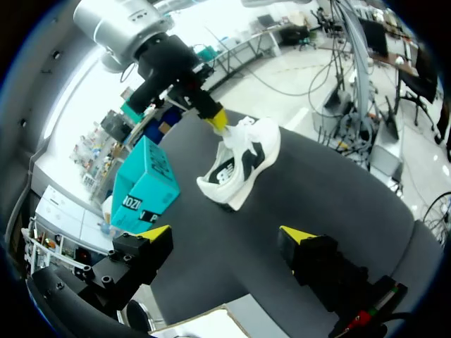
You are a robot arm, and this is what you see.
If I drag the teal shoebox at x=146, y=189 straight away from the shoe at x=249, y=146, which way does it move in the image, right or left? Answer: Left.
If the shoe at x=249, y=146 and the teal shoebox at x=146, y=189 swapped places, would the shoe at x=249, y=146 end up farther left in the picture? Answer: Yes.
